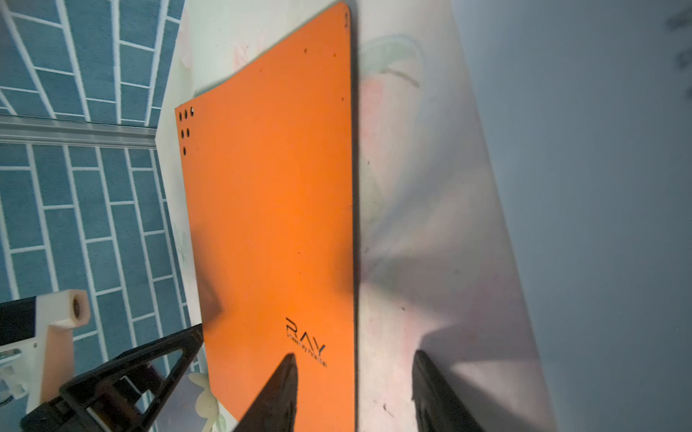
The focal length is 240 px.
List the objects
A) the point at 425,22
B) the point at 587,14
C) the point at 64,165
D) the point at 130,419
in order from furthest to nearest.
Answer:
the point at 64,165
the point at 130,419
the point at 425,22
the point at 587,14

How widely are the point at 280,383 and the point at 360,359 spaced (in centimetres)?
4.8

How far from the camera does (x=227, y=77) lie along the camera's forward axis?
19.3 cm

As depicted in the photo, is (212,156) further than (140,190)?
No

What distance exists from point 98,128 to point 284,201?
560mm

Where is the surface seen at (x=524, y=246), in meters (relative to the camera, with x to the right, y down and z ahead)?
(0.046, 0.005, 0.064)

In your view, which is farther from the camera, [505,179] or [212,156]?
[212,156]

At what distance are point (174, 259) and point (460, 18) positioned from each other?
0.629m

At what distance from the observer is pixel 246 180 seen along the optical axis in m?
0.165

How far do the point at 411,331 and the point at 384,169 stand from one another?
0.059 metres

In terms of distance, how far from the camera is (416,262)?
8.7 centimetres

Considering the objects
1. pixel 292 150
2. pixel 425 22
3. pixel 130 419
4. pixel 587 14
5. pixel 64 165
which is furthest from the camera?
pixel 64 165

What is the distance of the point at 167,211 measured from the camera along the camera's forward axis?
0.527m

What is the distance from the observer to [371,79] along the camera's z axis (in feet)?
0.300

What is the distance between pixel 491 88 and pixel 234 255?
0.193 m

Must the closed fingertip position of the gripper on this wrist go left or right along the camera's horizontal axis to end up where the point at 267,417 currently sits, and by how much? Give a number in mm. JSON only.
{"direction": "left", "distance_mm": 21}

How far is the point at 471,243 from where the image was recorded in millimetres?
73

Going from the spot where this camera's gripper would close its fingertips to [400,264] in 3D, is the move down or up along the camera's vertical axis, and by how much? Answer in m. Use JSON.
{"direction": "up", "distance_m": 0.036}

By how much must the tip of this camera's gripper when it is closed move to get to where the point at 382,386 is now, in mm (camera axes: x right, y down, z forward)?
(15, 16, 13)

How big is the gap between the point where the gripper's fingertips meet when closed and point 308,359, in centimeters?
5.5

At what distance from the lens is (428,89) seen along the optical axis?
0.252 feet

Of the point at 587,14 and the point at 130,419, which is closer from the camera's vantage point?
the point at 587,14

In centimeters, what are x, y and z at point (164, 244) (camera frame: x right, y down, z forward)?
(-39.8, 3.9, 51.8)

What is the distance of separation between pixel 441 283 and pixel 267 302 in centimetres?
12.4

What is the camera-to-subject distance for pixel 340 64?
97 millimetres

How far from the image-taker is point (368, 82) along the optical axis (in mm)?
93

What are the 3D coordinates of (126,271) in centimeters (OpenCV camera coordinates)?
(-43.9, 8.4, 47.3)
